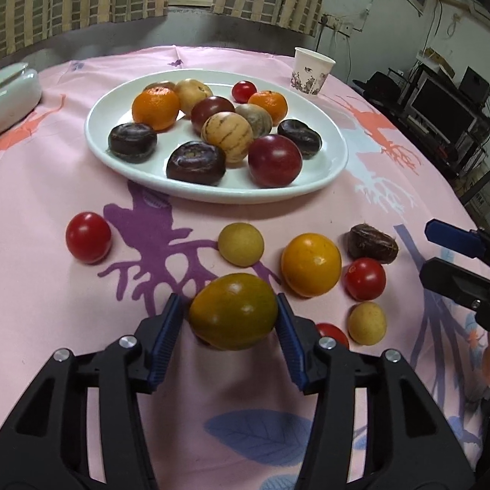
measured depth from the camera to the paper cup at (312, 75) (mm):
289
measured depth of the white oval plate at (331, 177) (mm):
150
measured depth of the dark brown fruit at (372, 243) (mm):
137
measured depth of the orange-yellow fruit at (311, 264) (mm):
118
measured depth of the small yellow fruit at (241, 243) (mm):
128
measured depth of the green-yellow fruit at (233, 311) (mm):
97
